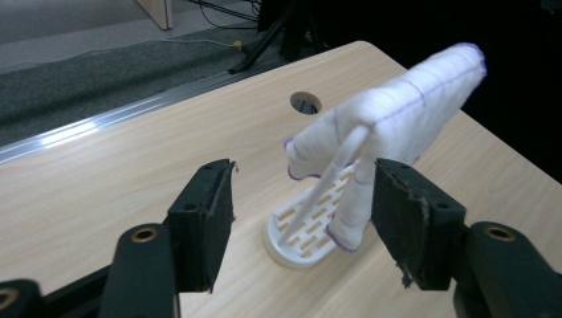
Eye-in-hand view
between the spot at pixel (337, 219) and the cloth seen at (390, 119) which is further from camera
spot at pixel (337, 219)
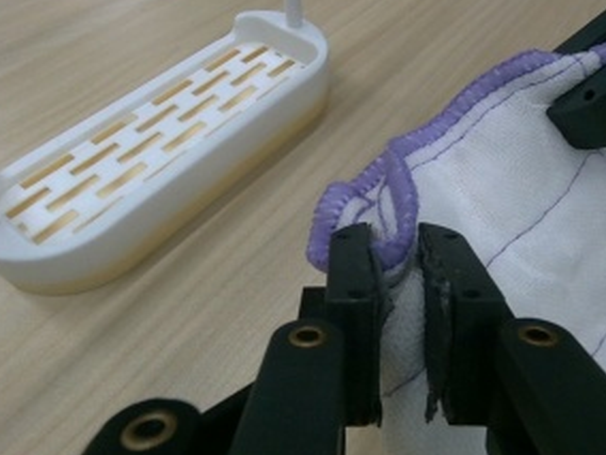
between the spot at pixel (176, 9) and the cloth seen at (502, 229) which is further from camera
spot at pixel (176, 9)
